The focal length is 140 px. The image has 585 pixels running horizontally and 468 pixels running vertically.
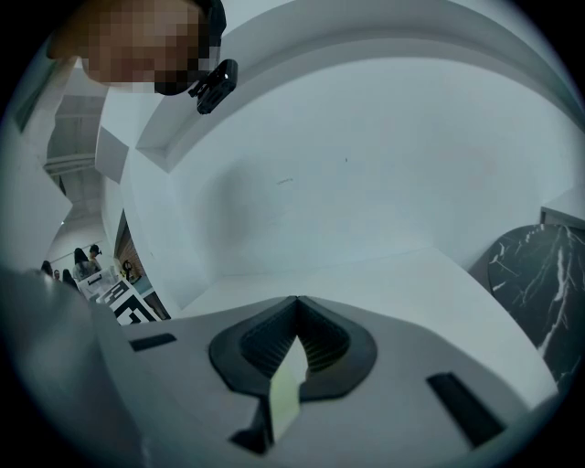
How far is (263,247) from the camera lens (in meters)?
0.466

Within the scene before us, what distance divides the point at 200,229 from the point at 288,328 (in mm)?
624

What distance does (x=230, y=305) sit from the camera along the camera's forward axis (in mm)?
366

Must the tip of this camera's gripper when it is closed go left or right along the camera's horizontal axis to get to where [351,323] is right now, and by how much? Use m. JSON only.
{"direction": "right", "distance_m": 0.038}

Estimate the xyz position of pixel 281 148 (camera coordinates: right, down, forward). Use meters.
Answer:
(-0.039, -0.233, 0.351)

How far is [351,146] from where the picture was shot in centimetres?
29.9

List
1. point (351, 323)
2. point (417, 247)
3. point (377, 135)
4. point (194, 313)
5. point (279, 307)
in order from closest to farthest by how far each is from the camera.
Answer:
point (351, 323) < point (279, 307) < point (377, 135) < point (417, 247) < point (194, 313)

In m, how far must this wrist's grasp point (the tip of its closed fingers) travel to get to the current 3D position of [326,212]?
0.299

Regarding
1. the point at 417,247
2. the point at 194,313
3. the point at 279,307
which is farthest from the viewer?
the point at 194,313

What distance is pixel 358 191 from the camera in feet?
1.078

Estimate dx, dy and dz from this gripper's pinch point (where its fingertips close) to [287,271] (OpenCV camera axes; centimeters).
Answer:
(-2.0, 8.6, 36.0)

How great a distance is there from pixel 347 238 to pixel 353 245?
0.027 meters

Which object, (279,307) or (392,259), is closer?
(279,307)

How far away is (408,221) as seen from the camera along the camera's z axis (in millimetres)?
308

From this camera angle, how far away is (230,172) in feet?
1.372

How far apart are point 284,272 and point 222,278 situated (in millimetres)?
321

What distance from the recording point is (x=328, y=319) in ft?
0.233

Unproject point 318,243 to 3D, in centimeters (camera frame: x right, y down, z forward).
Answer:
(6.9, 3.5, 40.3)

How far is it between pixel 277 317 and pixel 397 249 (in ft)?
1.291

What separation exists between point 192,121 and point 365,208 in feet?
2.381

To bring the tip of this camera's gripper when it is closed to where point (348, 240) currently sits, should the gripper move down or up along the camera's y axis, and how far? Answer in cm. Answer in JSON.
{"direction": "up", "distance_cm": 2.8}

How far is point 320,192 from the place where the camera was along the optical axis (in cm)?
35.8

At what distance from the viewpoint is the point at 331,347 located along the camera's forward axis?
0.213 ft

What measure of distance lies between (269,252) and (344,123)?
1.453ft

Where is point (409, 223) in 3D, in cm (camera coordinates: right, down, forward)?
(30.7, -2.2, 30.8)

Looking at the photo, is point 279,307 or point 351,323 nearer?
point 351,323

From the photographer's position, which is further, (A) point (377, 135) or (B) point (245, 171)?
(B) point (245, 171)
